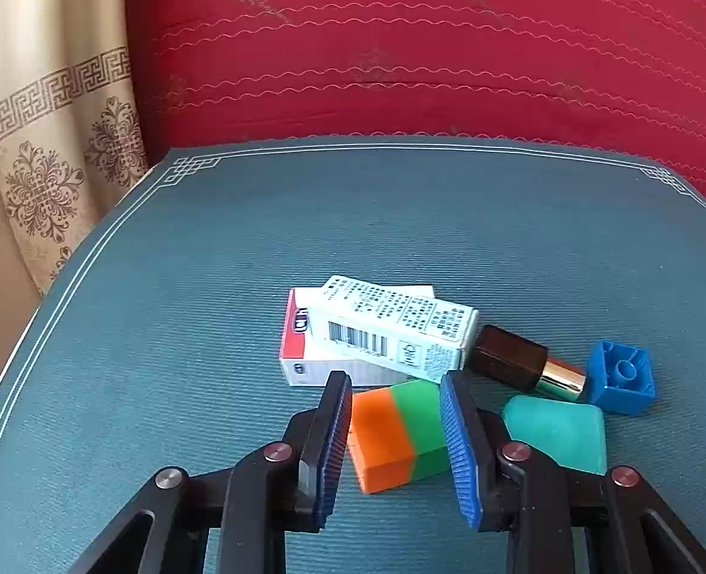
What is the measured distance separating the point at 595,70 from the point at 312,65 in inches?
17.65

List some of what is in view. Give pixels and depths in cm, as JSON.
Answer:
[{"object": "orange-green block", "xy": [399, 435], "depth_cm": 12.3}, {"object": "bench", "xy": [399, 222], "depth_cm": 28.1}]

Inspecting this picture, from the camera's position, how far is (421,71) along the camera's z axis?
17.78 inches

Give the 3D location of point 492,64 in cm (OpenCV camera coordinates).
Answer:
(19.4, -32.7, 43.8)

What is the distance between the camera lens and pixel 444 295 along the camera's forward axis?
0.22 meters

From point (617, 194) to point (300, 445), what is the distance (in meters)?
0.41

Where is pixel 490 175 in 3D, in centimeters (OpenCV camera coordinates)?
(13.9, -11.5, 34.7)

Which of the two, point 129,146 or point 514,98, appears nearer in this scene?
point 129,146

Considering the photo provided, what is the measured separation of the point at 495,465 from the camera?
0.07 meters

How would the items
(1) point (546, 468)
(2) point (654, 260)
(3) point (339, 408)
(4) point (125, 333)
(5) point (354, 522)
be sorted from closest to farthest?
(1) point (546, 468) → (3) point (339, 408) → (5) point (354, 522) → (4) point (125, 333) → (2) point (654, 260)

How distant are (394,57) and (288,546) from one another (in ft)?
1.77

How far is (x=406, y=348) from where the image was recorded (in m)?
0.14

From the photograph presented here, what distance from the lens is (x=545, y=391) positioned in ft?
0.50

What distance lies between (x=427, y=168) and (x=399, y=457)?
1.012 feet

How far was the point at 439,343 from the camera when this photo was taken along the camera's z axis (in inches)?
5.04

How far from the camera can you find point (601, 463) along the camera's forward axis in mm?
114

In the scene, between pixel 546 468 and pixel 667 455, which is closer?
pixel 546 468

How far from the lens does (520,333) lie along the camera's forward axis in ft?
0.63
